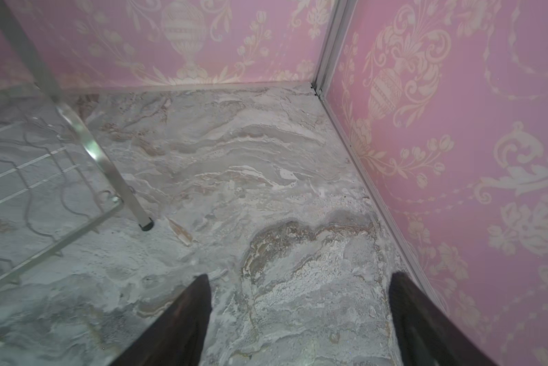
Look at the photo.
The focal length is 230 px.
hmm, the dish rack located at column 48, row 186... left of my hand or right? left
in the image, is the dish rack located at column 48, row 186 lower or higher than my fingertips higher
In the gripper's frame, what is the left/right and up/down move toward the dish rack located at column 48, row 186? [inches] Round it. 14 left; 4 down
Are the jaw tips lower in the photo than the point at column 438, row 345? no
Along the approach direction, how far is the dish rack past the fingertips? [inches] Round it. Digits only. 8
